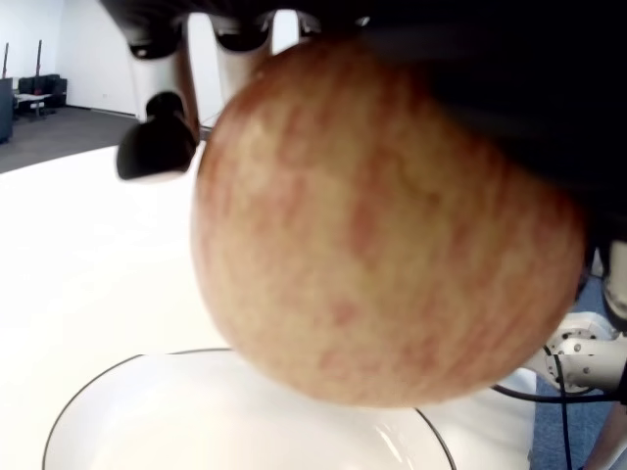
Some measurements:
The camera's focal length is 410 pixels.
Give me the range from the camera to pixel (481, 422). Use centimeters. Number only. 21.8
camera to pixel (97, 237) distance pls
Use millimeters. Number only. 392
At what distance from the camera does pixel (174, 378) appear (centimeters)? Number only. 19.8
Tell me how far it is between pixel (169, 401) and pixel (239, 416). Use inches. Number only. 1.5
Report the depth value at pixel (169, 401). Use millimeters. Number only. 189
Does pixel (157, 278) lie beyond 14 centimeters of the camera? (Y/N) Y
